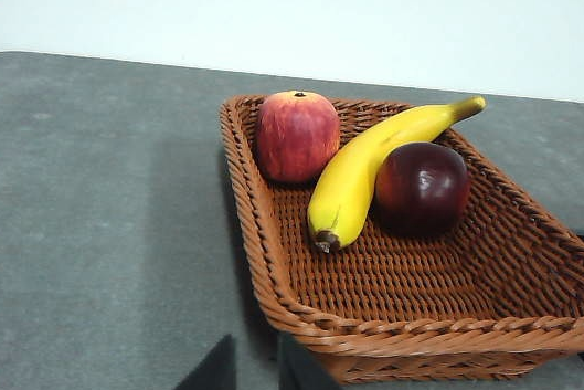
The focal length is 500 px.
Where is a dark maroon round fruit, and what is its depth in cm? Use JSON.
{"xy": [422, 183], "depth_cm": 33.8}
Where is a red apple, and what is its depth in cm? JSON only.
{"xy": [297, 135], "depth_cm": 37.9}
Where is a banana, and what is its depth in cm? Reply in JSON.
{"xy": [361, 166], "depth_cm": 36.8}
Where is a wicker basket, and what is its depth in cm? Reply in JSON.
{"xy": [394, 283], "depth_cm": 32.6}
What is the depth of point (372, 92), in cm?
70.5
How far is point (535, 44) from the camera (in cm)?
72.0
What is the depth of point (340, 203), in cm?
32.9
